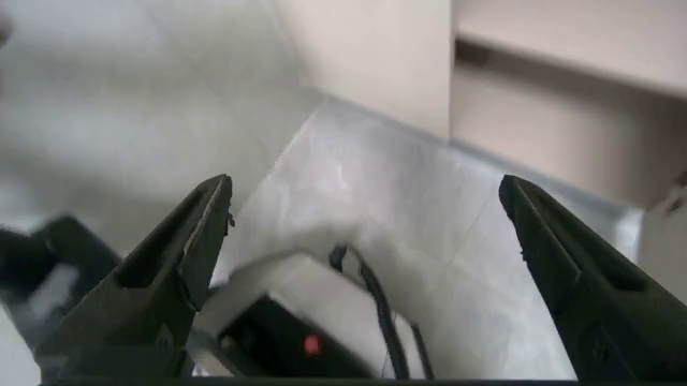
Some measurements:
Say the depth of the spot at (x=474, y=324). Answer: 29.0 inches
The spot at (x=395, y=357) vs the spot at (x=303, y=94): is the first one farther from the camera? Answer: no
Say which is more distant from the camera: the spot at (x=103, y=232) or the spot at (x=93, y=95). Answer: the spot at (x=103, y=232)
If I drew a straight line from the spot at (x=474, y=324) to the spot at (x=408, y=255), how long would it be? Answer: 7.9 inches
How far from the camera would you say the spot at (x=178, y=60) is? Answer: 25.9 inches
Please tell me the depth of the spot at (x=408, y=255) as seen from the camera. Answer: 32.5 inches
